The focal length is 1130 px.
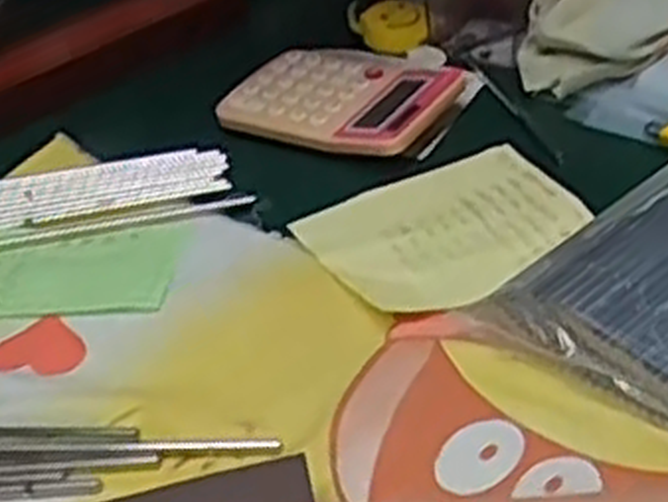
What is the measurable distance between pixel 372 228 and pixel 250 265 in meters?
0.06

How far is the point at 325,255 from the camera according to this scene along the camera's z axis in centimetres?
50.9

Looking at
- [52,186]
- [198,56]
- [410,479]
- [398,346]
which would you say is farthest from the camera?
[198,56]

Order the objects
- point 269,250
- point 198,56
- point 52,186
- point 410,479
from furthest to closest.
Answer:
point 198,56
point 52,186
point 269,250
point 410,479

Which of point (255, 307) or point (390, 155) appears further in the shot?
point (390, 155)

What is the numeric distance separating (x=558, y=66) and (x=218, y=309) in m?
0.23

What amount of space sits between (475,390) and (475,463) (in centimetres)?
3.7

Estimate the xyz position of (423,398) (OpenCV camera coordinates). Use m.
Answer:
(0.033, 0.055, 0.417)

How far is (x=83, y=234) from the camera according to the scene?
1.769ft

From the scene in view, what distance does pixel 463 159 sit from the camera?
55.7cm

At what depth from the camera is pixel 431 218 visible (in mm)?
514

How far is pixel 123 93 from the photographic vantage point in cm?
67.4

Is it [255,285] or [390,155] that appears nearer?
[255,285]

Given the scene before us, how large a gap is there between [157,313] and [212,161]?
0.376 feet

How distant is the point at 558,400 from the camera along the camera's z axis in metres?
0.41

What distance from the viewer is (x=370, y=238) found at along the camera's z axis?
51.1cm

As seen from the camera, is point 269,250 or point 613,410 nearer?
point 613,410

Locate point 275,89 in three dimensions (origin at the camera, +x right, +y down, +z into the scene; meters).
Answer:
(-0.030, -0.084, 0.608)

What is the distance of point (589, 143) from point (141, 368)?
9.86 inches

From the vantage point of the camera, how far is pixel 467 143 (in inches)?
22.70

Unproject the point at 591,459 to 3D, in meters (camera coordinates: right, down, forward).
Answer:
(0.089, 0.072, 0.382)

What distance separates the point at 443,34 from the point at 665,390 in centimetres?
34.2

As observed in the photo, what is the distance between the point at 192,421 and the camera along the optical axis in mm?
426
